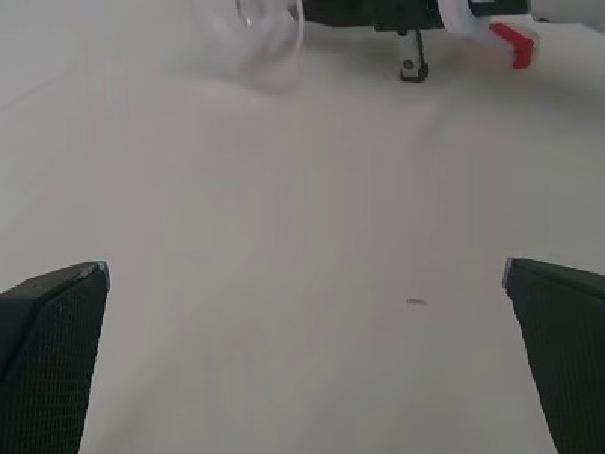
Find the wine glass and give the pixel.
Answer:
[257, 15]

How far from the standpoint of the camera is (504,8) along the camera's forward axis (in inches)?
10.78

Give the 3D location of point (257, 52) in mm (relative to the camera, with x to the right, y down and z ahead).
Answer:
(-24, -94, 317)

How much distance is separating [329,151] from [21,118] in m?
0.150

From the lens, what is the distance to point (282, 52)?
12.57 inches

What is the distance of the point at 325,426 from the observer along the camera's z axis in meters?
0.163

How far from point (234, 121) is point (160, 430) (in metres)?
0.165

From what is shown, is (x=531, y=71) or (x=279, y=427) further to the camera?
(x=531, y=71)

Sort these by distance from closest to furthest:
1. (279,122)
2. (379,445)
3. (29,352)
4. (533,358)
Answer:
(29,352)
(533,358)
(379,445)
(279,122)

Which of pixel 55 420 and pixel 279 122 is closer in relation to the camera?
pixel 55 420

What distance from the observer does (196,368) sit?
17.6cm

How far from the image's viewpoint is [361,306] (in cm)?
20.0

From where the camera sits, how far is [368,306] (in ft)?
0.655

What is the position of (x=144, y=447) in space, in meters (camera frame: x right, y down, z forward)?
(-0.042, 0.058, 0.154)

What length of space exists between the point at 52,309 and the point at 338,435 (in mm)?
106

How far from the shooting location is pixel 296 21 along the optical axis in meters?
0.313

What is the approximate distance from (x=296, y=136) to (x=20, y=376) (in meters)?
0.221

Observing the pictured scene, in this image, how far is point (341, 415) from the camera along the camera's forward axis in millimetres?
166
